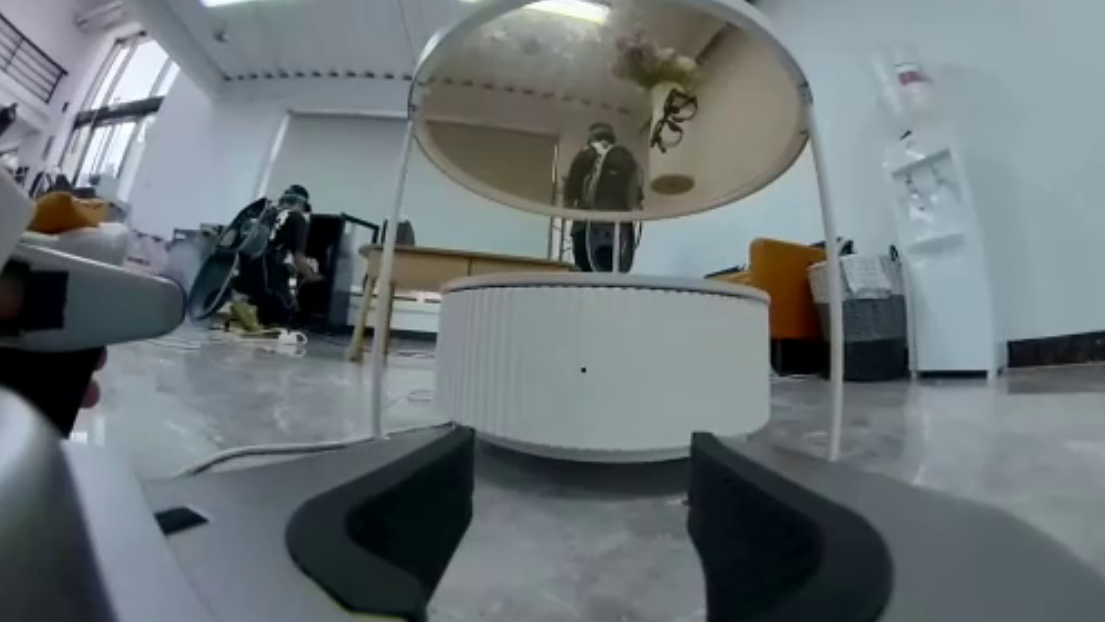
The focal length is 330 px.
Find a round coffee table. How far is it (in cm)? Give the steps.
Position in the image: (602, 360)
Edge pixels: (602, 275), (602, 462)
Span in the image = 462 − 275 = 187 px
Physical span ≈ 15.7 cm
Depth = focal length × physical span ÷ span in the image = 330 × 15.7 ÷ 187 = 27.7 cm
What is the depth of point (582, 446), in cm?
25.5
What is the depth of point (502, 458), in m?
0.36
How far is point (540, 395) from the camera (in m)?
0.27
